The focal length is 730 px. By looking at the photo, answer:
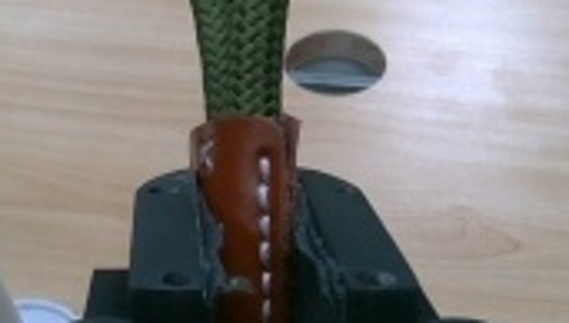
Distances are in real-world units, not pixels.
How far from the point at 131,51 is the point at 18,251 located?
0.134 m

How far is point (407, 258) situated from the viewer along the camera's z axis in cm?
29.0

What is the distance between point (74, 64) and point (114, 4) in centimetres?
5.3

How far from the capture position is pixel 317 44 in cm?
38.6

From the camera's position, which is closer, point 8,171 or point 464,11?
point 8,171

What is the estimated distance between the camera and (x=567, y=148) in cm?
33.1

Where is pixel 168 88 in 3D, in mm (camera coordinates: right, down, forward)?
(-59, -36, 358)

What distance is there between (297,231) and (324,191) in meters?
0.011

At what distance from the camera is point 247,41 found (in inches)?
3.76

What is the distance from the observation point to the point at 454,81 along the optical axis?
1.180 feet

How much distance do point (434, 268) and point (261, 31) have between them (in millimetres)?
210

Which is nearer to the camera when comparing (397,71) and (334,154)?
(334,154)

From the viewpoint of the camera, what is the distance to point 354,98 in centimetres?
35.3

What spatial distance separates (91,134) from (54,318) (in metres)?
0.108

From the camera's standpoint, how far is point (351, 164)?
1.060 feet

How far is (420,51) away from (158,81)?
13.2 centimetres

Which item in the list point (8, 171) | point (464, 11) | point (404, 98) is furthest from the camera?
point (464, 11)

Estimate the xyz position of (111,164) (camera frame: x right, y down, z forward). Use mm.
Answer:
(-79, 2, 323)

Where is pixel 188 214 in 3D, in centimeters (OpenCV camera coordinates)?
(-1.2, 0.7, 8.9)

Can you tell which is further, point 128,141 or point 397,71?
point 397,71

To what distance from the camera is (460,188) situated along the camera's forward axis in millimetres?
315

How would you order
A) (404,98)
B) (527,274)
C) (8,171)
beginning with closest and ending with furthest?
1. (527,274)
2. (8,171)
3. (404,98)

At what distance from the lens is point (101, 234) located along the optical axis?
0.297m
